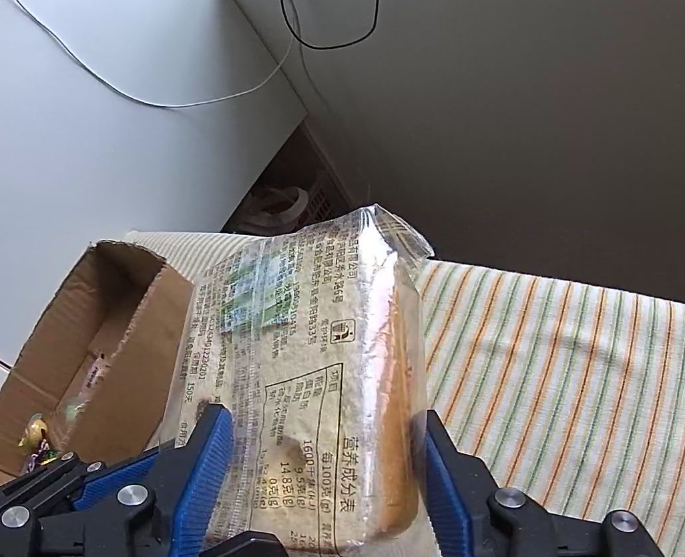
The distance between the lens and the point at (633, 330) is 16 cm.
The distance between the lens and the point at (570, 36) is 37 cm.
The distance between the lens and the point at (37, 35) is 32 cm.
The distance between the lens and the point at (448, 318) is 21 cm.
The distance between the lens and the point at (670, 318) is 15 cm.
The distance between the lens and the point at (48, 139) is 37 cm.
